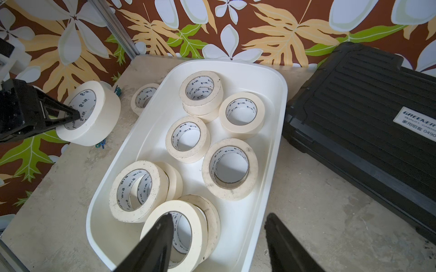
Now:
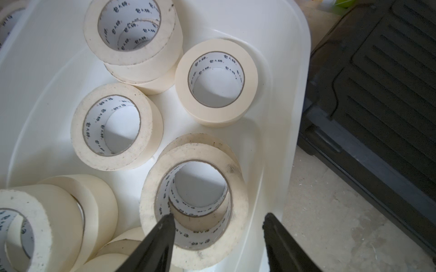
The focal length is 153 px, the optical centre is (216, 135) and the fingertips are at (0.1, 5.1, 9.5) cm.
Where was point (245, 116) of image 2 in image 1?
[259, 132]
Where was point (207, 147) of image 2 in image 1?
[236, 139]
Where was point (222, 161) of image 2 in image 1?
[244, 146]
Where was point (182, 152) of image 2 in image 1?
[223, 142]
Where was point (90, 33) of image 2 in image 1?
[181, 94]
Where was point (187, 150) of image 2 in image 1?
[225, 141]
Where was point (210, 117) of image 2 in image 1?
[237, 131]
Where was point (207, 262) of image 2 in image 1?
[236, 195]
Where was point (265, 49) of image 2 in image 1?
[268, 94]
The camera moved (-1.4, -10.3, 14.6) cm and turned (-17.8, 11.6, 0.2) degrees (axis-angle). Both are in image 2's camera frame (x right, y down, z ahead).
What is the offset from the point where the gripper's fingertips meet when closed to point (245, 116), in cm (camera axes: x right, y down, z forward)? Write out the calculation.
Match in image 1: (259, 132)
Lens distortion: small
Without the rotation = (259, 132) rotated by (17.8, -11.6, -0.2) degrees = (228, 83)
Disparity in y = 83 - 116 = -33 px
Pixels from centre = 83 - 135 = -52 px
Depth = (focal length * move down - pixels from centre * move ahead) / disparity = (153 * (-10.3) - (-52) * 14.6) / (-33) = (-1575.9 - (-759.2)) / (-33) = -816.7 / (-33) = 24.7 cm
Right of the camera = (x - centre x) * depth / focal length = (245 - 216) * 24.7 / 153 = 4.7 cm
Down from the camera = (y - centre y) * depth / focal length = (116 - 135) * 24.7 / 153 = -3.1 cm
Offset = (right, down, depth) - fingertips = (4.7, -3.1, 24.7) - (0.1, 5.1, 9.5) = (4.6, -8.2, 15.2) cm
Is that point where the fingertips would close? no
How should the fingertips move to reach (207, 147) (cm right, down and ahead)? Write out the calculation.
Match in image 1: (236, 139)
Lens distortion: small
Without the rotation = (236, 139) rotated by (17.8, -11.6, -0.2) degrees = (205, 90)
Disparity in y = 90 - 147 = -57 px
Pixels from centre = 90 - 135 = -45 px
Depth = (focal length * move down - pixels from centre * move ahead) / disparity = (153 * (-10.3) - (-45) * 14.6) / (-57) = (-1575.9 - (-657)) / (-57) = -918.9 / (-57) = 16.1 cm
Right of the camera = (x - centre x) * depth / focal length = (207 - 216) * 16.1 / 153 = -0.9 cm
Down from the camera = (y - centre y) * depth / focal length = (147 - 135) * 16.1 / 153 = 1.3 cm
Offset = (right, down, depth) - fingertips = (-0.9, 1.3, 16.1) - (0.1, 5.1, 9.5) = (-1.0, -3.8, 6.6) cm
Is that point where the fingertips would close? no
